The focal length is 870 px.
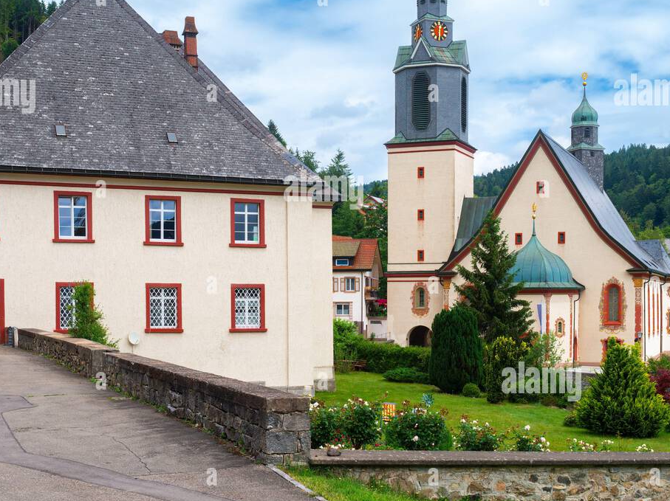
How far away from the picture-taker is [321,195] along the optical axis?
32.2 meters

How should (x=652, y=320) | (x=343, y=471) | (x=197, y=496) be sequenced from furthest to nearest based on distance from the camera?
(x=652, y=320) → (x=343, y=471) → (x=197, y=496)

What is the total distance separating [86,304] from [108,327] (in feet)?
13.5

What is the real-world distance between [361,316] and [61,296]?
44.0m

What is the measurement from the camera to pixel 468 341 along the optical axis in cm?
3781

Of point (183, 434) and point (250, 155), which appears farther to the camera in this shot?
point (250, 155)

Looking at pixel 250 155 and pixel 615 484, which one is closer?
pixel 615 484

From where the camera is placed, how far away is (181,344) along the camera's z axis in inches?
1178

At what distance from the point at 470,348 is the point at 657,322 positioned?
2294 cm

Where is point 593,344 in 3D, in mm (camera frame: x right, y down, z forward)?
(15058, 5498, 51019)

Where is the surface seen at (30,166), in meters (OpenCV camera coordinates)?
(-9.57, -2.65, 27.14)

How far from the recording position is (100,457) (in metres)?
9.52

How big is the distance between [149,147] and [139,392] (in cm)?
1715

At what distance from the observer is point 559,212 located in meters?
52.6

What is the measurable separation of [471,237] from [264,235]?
26.1 meters

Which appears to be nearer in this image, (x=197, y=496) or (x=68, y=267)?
(x=197, y=496)

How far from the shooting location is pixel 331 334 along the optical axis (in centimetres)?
3343

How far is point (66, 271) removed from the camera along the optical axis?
28.1m

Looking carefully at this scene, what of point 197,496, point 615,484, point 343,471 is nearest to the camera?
point 197,496

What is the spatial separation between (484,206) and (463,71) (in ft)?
29.9

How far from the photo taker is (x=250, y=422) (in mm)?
9762

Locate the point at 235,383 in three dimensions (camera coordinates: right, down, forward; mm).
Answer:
(-1272, 1692, 11111)

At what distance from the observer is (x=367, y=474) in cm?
962
